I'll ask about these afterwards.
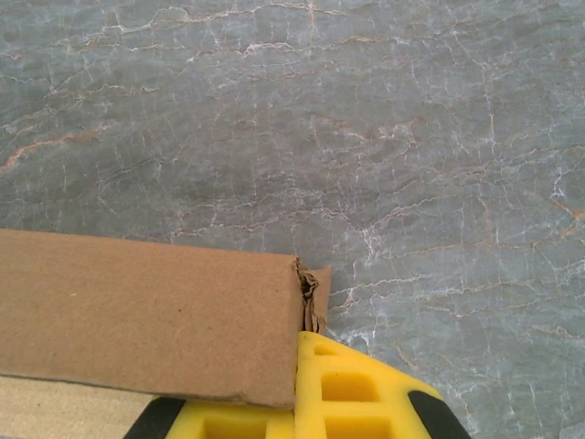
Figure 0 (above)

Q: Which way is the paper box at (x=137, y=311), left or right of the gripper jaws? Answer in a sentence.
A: In this image, the paper box at (x=137, y=311) sits on the gripper's left.
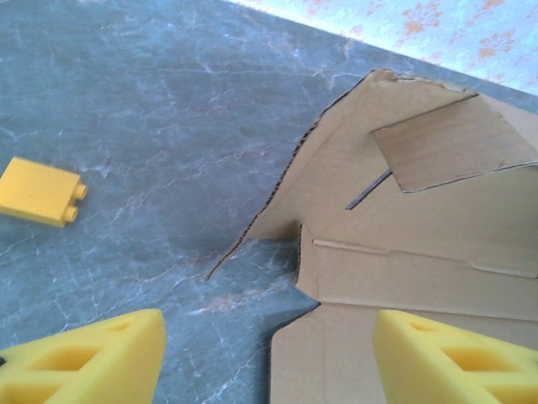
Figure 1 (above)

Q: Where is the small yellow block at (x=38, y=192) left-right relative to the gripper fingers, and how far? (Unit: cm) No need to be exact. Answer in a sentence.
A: The horizontal offset in the image from the tool tip to the small yellow block at (x=38, y=192) is 14 cm left.
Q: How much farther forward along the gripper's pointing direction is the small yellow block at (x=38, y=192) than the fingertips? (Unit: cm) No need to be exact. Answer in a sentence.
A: The forward offset of the small yellow block at (x=38, y=192) from the gripper's fingertips along the gripper's pointing direction is 11 cm.
